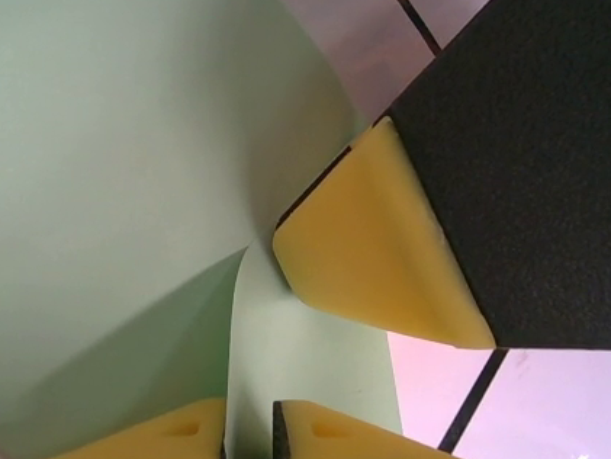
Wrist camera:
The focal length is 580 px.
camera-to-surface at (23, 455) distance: 0.080 metres.
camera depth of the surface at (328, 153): 0.124 metres.
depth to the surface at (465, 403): 0.133 metres.
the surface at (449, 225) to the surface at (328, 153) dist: 0.051 metres.
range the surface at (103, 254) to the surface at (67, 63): 0.034 metres.
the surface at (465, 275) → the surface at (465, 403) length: 0.065 metres.
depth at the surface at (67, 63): 0.094 metres.
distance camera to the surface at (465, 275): 0.079 metres.
